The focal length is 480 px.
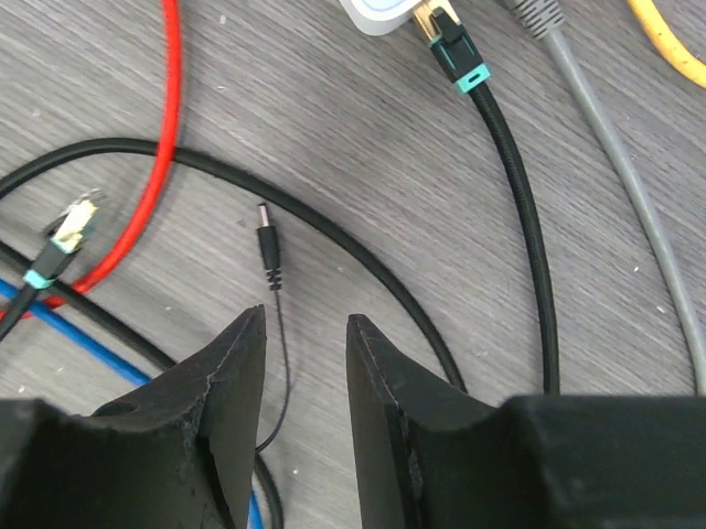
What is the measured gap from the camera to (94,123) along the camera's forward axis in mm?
185

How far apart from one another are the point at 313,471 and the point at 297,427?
25mm

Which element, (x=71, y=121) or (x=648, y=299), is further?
(x=648, y=299)

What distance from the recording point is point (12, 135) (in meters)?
0.185

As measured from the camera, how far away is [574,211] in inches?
7.95

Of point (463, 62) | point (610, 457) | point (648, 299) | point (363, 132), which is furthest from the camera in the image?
point (648, 299)

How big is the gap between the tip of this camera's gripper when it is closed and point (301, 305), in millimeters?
59

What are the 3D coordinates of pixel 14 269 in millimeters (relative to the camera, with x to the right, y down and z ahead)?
(-136, 2, 179)

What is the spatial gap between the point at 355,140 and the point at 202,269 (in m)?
0.084

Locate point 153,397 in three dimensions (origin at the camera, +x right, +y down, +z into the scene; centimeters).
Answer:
(-3.3, 2.2, 7.6)

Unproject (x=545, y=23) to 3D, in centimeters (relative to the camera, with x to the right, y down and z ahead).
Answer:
(6.8, -8.6, 17.7)

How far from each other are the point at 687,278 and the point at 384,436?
0.643 feet

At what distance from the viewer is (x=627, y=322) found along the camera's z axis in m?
0.214

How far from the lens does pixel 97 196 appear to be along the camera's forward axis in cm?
19.2

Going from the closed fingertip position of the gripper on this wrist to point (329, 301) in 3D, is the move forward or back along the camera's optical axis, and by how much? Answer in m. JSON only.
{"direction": "forward", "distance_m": 0.059}

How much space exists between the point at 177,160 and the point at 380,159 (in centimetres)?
8.1

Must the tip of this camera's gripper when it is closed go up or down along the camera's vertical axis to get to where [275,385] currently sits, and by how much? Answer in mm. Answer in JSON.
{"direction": "down", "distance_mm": 38}

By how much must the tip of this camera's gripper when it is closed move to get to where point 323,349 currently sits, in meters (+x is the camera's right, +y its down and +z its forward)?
(0.003, 0.021, 0.064)

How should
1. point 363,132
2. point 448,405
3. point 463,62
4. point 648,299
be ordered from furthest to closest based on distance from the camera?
point 648,299 → point 363,132 → point 463,62 → point 448,405

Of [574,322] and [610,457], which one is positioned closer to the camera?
[610,457]

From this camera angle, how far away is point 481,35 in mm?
184

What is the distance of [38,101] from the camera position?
0.598 ft

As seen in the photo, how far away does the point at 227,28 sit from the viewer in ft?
0.588

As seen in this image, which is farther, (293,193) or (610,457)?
(293,193)

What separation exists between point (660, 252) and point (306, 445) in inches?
6.82

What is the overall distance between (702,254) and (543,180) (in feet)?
0.243

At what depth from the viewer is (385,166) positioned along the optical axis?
19.4 centimetres
